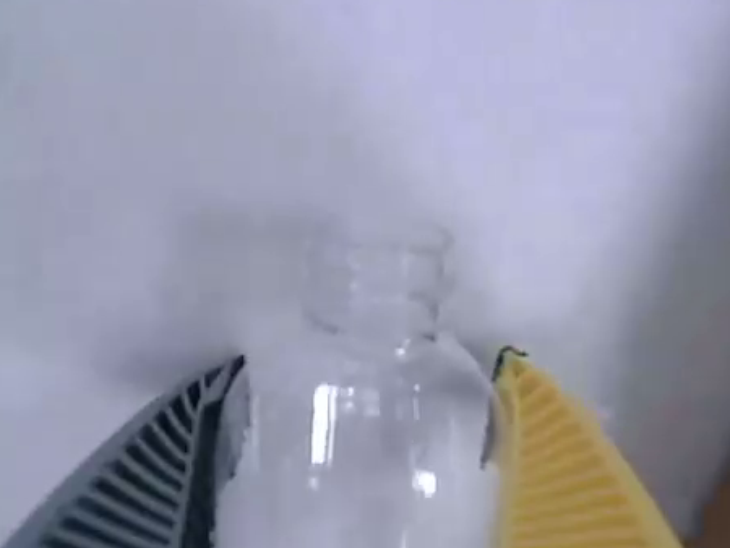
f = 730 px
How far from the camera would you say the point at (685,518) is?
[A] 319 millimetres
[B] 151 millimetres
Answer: [B]
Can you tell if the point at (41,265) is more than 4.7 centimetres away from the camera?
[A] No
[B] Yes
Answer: [B]
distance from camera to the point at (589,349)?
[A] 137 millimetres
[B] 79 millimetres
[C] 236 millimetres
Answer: [A]
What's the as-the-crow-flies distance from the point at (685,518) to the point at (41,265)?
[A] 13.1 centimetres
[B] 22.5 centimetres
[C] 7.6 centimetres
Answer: [A]
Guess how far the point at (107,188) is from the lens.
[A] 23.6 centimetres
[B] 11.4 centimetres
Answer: [B]
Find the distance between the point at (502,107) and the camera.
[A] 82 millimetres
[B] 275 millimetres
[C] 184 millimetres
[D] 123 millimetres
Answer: [D]
